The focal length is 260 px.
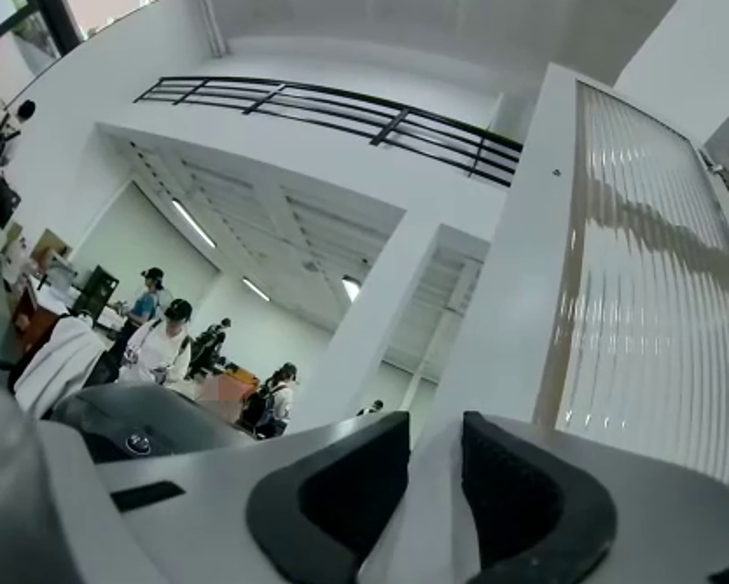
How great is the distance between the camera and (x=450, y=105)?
9.050ft

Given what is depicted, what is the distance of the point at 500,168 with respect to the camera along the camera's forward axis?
1867 millimetres

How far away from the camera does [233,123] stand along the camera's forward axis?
210.8cm

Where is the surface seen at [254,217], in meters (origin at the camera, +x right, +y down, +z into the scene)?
(-1.488, -0.964, 3.487)

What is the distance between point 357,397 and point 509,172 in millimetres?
2033

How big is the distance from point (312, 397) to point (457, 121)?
100.15 inches

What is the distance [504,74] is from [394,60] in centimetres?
151.4

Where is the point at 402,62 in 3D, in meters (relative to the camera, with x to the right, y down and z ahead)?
(0.346, -3.128, 2.906)

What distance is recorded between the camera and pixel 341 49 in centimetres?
313.2

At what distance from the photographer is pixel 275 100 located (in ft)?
8.607

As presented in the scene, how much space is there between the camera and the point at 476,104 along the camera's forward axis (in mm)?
2735

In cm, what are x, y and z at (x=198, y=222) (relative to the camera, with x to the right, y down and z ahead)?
(-305.3, -120.2, 459.3)

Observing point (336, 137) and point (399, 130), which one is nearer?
point (336, 137)

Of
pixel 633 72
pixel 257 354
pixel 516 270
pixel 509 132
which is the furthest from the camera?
pixel 257 354

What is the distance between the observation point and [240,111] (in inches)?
103.62

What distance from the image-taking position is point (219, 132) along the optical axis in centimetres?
208.7

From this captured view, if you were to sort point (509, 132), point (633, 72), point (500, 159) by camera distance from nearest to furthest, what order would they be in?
point (633, 72) → point (500, 159) → point (509, 132)

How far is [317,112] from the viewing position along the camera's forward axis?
2423 mm

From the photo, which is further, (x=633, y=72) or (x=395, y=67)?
(x=395, y=67)

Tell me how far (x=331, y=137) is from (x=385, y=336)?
1525 millimetres

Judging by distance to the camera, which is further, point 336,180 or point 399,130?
point 399,130

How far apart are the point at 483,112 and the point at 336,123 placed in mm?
1868

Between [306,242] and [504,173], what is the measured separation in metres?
2.397
